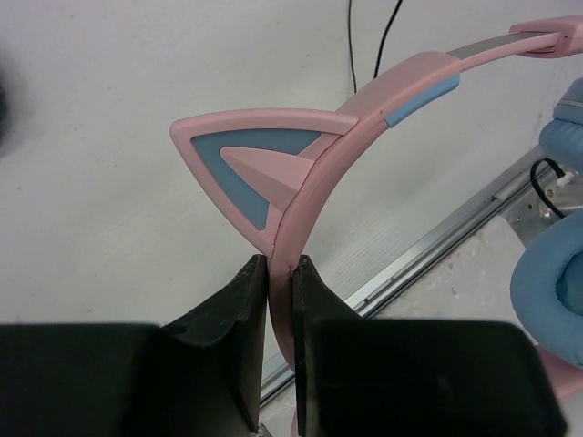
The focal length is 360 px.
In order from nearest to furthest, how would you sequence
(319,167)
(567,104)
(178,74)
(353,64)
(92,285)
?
1. (319,167)
2. (567,104)
3. (92,285)
4. (178,74)
5. (353,64)

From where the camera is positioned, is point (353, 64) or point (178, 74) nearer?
point (178, 74)

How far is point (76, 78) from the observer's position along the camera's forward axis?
0.40 meters

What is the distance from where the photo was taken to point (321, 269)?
0.44 metres

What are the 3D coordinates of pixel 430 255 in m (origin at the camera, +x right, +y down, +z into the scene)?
(0.179, 0.042, 0.465)

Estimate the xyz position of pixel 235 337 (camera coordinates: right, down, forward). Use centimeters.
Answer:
(-1.1, 2.2, 6.9)

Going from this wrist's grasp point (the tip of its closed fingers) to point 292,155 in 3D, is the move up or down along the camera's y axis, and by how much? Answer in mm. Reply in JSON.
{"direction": "up", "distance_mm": 36}

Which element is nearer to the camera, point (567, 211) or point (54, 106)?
point (54, 106)

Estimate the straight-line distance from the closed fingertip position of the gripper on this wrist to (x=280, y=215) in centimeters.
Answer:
4.2

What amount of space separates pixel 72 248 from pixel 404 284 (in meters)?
0.40

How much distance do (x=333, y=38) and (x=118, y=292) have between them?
1.330ft

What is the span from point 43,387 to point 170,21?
1.579 feet

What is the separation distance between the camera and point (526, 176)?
19.47 inches

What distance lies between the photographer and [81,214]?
0.39 meters

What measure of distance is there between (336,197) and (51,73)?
356mm

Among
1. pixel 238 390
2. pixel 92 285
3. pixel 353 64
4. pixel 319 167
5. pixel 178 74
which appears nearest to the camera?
pixel 238 390

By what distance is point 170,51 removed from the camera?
418 millimetres

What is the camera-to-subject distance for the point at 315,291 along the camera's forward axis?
10.0 centimetres

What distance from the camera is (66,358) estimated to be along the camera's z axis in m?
0.03

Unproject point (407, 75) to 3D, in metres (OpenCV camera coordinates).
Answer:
(0.032, -0.042, 0.101)

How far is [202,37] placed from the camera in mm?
426

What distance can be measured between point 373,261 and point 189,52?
0.34 m

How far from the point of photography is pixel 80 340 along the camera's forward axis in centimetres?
3.3

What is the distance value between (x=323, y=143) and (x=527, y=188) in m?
0.50

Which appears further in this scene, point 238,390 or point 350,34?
point 350,34

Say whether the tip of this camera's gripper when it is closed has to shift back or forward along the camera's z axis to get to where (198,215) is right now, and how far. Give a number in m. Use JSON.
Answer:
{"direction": "forward", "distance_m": 0.266}

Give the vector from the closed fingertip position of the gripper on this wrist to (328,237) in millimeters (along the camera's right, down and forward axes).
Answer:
(48, 1, 293)
